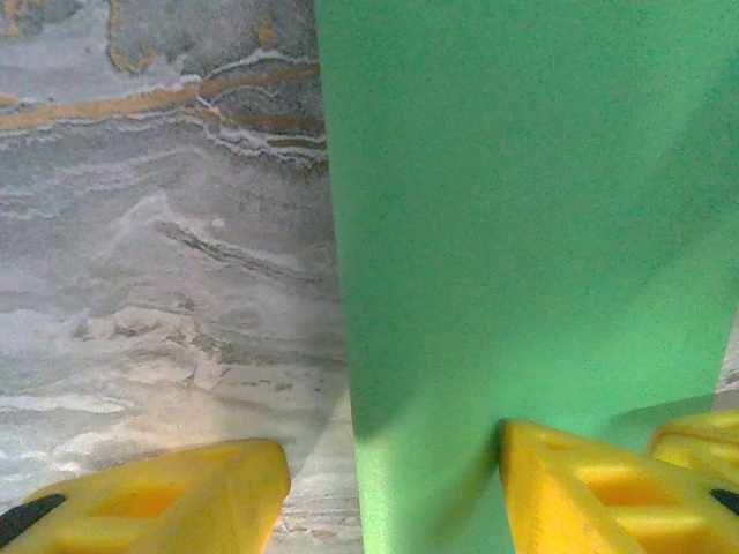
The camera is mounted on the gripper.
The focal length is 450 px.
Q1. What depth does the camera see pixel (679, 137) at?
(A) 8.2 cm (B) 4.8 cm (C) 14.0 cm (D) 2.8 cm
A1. A

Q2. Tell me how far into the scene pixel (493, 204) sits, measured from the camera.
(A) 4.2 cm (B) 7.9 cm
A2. B

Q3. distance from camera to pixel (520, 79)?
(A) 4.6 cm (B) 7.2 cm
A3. B

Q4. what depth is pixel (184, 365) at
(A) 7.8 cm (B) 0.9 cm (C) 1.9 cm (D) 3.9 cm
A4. A

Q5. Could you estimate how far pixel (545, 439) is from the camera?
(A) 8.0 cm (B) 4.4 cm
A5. A

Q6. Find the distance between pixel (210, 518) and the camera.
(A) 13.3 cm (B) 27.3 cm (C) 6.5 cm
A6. C

